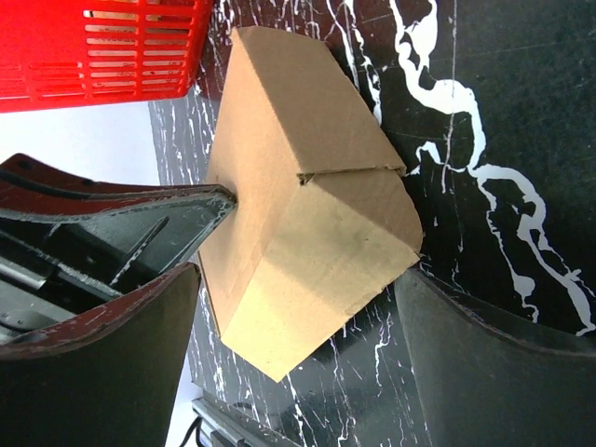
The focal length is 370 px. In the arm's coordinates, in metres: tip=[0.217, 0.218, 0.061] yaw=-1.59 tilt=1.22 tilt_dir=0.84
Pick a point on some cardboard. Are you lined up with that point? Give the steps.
Cardboard: at (323, 228)
Going straight down, the gripper lands at: (312, 272)
Error right in the image ≈ 0.013 m
Error up in the image ≈ 0.021 m
Image right, in the arm's axes = (cos(yaw), sin(yaw)) = (cos(-1.59), sin(-1.59)) = (-0.019, -1.000)
Image up, in the arm's axes = (-sin(yaw), cos(yaw)) = (1.000, -0.019)
Move = error right × image right + error up × image up = 0.013 × (-0.019, -1.000) + 0.021 × (1.000, -0.019) = (0.021, -0.013) m
New position = tip + move = (0.217, 0.218) + (0.021, -0.013) = (0.238, 0.205) m
Length of the move = √(0.021² + (-0.013)²) = 0.025 m
Lined up (within 0.02 m)? 0.025 ≥ 0.02, so no
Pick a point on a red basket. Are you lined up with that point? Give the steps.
Red basket: at (73, 53)
Going straight down, the gripper lands at: (312, 272)
Error right in the image ≈ -0.290 m
Error up in the image ≈ 0.140 m
Image right, in the arm's axes = (cos(yaw), sin(yaw)) = (cos(-1.59), sin(-1.59)) = (-0.019, -1.000)
Image up, in the arm's axes = (-sin(yaw), cos(yaw)) = (1.000, -0.019)
Move = error right × image right + error up × image up = -0.290 × (-0.019, -1.000) + 0.140 × (1.000, -0.019) = (0.146, 0.287) m
New position = tip + move = (0.217, 0.218) + (0.146, 0.287) = (0.363, 0.505) m
Length of the move = √(0.146² + 0.287²) = 0.322 m
Lined up (within 0.02 m)? 0.322 ≥ 0.02, so no
